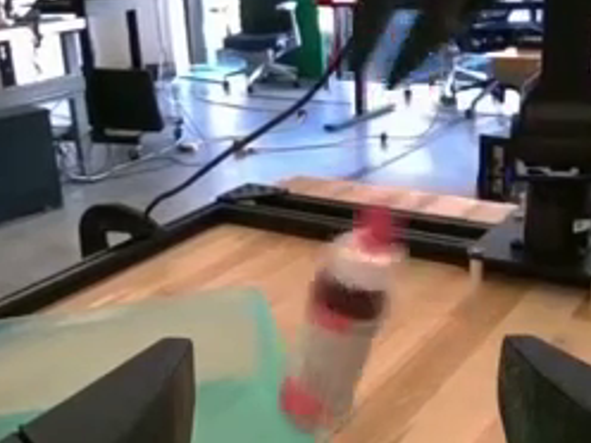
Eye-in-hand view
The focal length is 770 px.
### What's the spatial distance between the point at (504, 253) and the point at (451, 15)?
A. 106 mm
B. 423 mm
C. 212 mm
B.

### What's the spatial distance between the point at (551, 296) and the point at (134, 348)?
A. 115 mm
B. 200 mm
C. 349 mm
C.

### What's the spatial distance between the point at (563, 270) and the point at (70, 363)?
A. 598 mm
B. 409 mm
B.

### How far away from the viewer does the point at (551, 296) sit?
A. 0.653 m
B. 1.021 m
A.

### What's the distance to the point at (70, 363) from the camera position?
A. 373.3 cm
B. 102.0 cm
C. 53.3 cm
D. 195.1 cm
C.

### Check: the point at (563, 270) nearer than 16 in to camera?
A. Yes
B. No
B.

